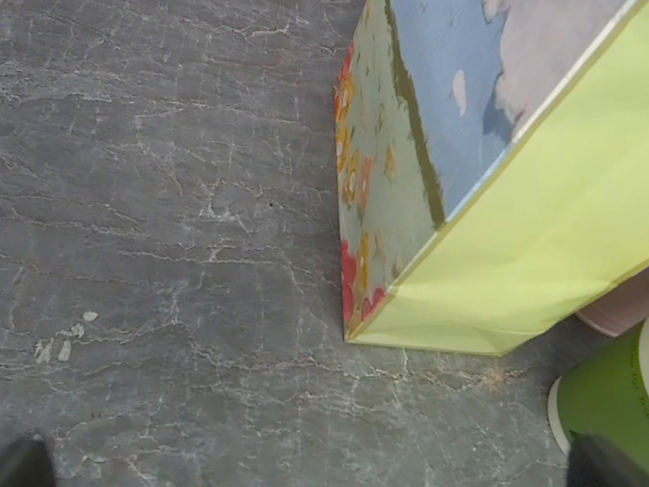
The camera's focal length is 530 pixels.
Relative to the surface at <621, 280>, how far back does the surface at <354, 102> sit in cm? Roughly is fine. Return JSON.
=> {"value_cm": 11}
Give an estimate of the distance between the surface at <578, 476> and the surface at <354, 102>. Report lengths in cm. Roughly is fine. Return JSON.
=> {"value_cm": 31}
Say whether the surface at <329, 290> is located less than 28 cm from the camera that shot this. Return JSON.
=> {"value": false}
What's the range from the camera to the surface at <34, 244> in cm? Roughly is fine. Return JSON.
=> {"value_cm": 32}
closest to cam between the surface at <578, 476> and the surface at <178, 15>? Return JSON.
=> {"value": "surface at <578, 476>"}
Camera distance of the surface at <22, 247> in cm? Roughly is fine. Return JSON.
=> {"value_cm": 31}
How far apart are the surface at <178, 15> and the surface at <329, 290> in real space, point to point in cm? Roughly is fine. Return JSON.
=> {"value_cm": 26}
